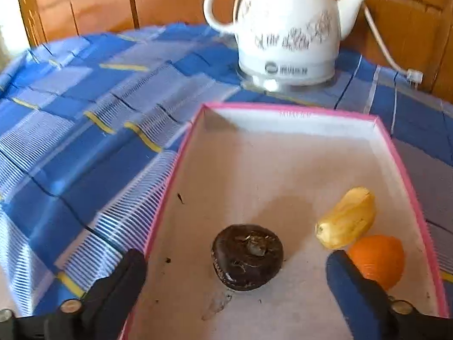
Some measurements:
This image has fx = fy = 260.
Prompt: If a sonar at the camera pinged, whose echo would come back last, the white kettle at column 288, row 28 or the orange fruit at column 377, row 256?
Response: the white kettle

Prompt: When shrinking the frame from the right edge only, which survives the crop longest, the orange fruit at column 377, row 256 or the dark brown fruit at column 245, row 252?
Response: the dark brown fruit

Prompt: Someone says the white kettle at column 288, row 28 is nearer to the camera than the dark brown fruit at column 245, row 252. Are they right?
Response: no

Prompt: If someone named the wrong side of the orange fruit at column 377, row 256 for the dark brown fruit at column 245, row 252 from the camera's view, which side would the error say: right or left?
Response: right

